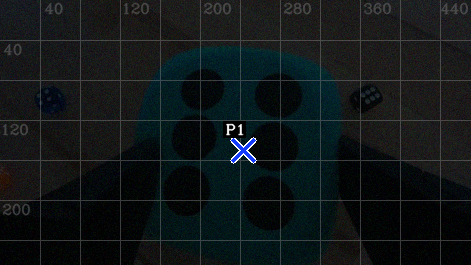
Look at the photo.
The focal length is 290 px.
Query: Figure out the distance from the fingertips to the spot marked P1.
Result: 0.3 in
